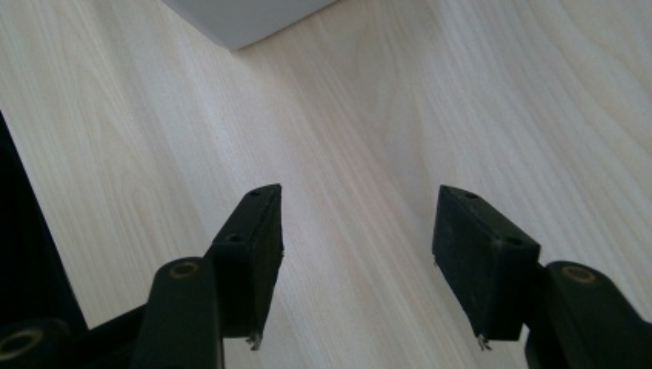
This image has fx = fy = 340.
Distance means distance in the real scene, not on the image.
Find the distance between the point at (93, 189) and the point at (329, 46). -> It comes to 184 millimetres.
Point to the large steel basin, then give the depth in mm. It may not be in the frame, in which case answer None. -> None
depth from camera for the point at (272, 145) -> That's 209 millimetres.
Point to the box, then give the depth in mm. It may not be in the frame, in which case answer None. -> (246, 19), 177 millimetres
